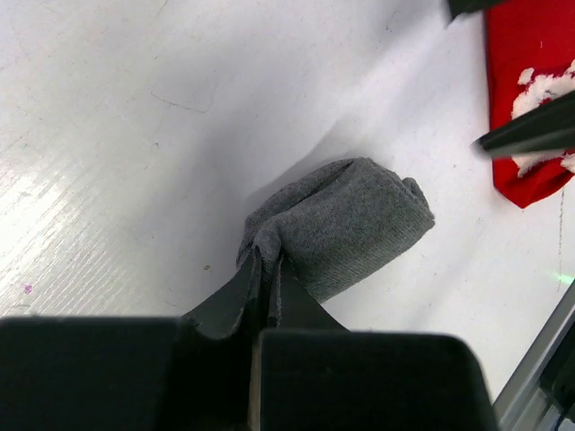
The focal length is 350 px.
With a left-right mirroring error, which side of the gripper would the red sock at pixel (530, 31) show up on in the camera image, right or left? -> left
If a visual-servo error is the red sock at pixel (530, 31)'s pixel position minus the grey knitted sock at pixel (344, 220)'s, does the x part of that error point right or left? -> right
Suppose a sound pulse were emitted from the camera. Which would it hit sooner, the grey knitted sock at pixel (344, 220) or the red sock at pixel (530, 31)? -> the grey knitted sock
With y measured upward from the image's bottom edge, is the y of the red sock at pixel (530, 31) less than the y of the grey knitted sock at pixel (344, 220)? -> no
